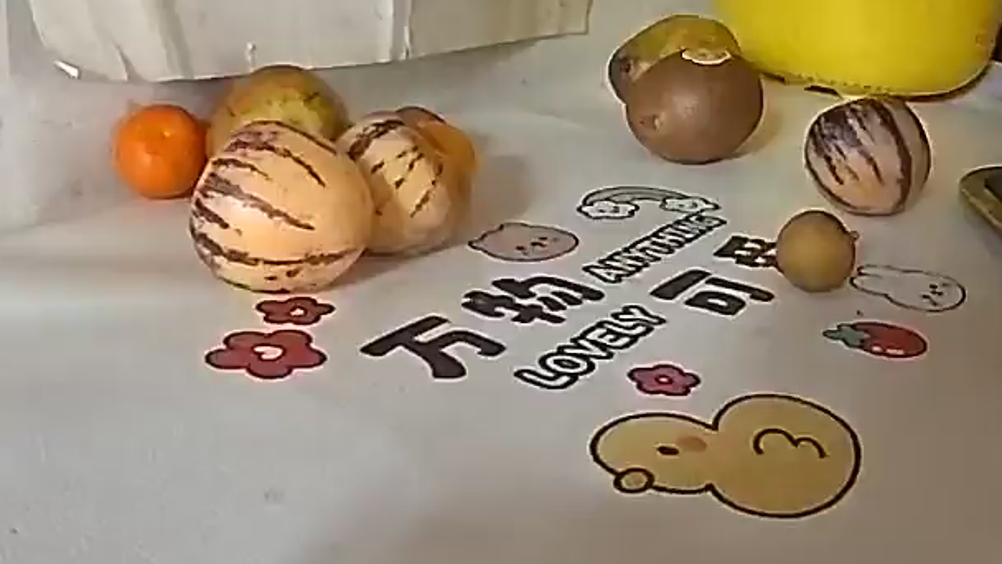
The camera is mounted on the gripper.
direction to move the striped melon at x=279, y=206 to reach the brown kiwi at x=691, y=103, left or right: right
If the yellow bowl at x=902, y=14 were picked up and set down at the striped melon, it would have traveled across the image to the left.
Pushing the striped melon to the yellow bowl at x=902, y=14 moves it, in depth from the camera, farther
the striped melon is the destination; in depth from the camera, the brown kiwi goes closer
